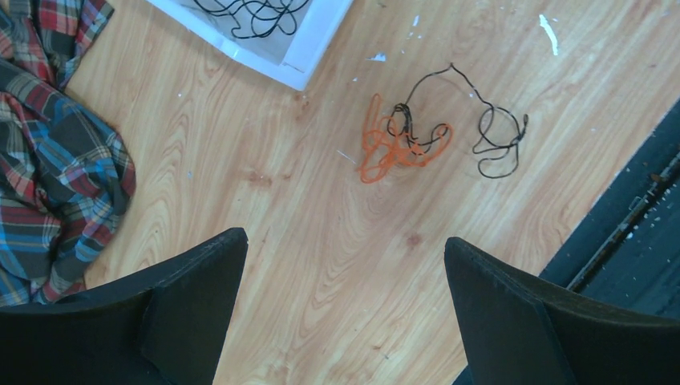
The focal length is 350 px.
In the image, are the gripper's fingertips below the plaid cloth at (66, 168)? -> yes
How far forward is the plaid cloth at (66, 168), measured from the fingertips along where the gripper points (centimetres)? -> about 17.6 centimetres
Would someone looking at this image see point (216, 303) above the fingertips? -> no
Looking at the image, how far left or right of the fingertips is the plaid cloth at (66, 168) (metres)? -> 0.308 metres left
